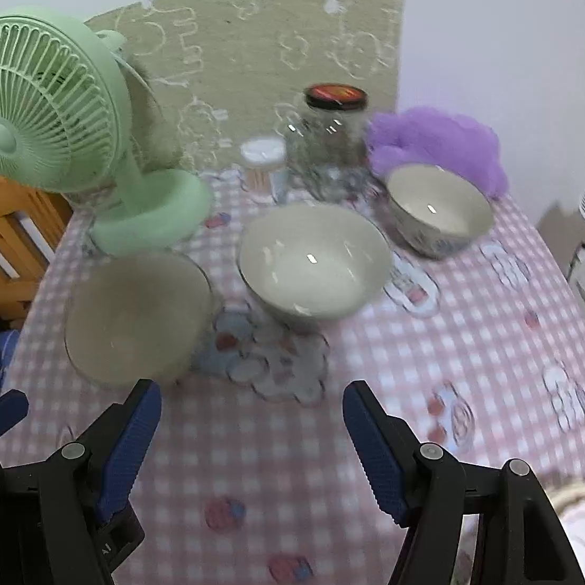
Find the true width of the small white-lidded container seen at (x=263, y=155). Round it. 5 centimeters
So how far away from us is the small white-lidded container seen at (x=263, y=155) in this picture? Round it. 36 centimeters
